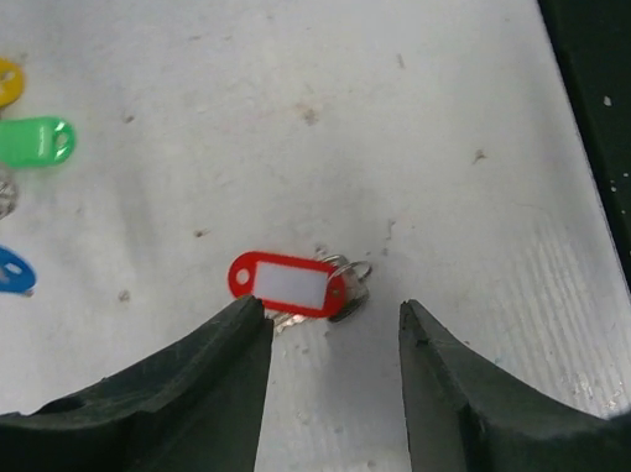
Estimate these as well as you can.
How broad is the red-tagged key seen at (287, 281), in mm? 22 millimetres
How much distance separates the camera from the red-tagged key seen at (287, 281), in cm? 21 centimetres
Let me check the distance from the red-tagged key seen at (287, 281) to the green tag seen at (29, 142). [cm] 13 centimetres
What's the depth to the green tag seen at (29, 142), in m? 0.23 metres
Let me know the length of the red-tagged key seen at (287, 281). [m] 0.05 metres
